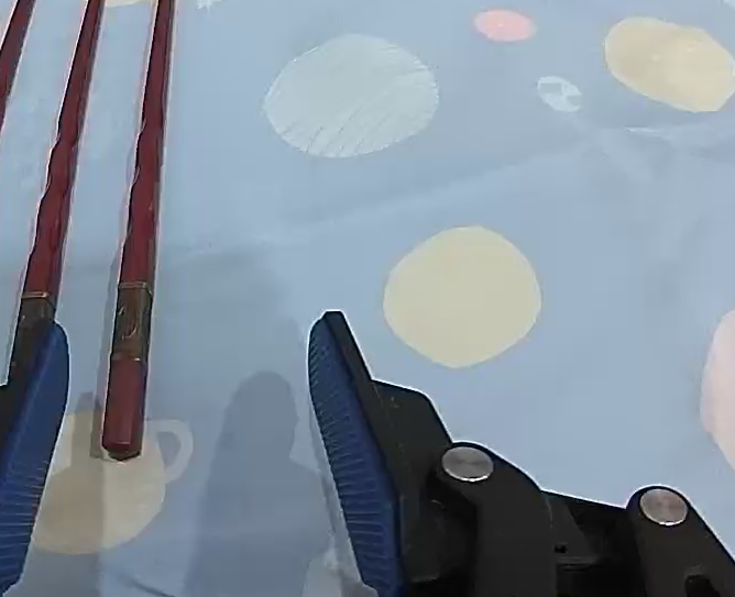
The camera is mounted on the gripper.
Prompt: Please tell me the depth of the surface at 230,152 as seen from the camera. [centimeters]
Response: around 17.5 centimetres

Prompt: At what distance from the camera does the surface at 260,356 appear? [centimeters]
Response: around 14.5 centimetres

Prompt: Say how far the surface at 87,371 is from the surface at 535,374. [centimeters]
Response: around 9.7 centimetres

